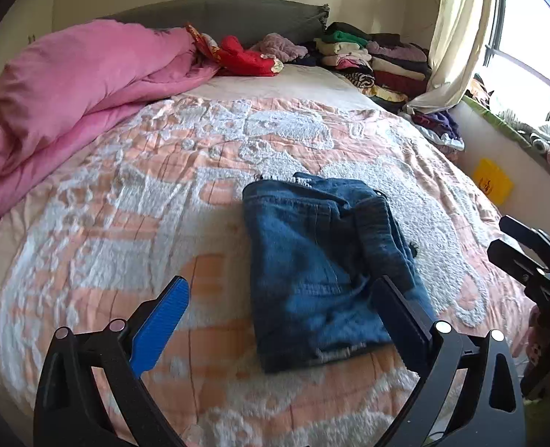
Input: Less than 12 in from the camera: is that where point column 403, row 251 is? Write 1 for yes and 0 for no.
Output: 1
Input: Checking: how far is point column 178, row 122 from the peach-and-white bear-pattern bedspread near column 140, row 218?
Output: 10.6 in.
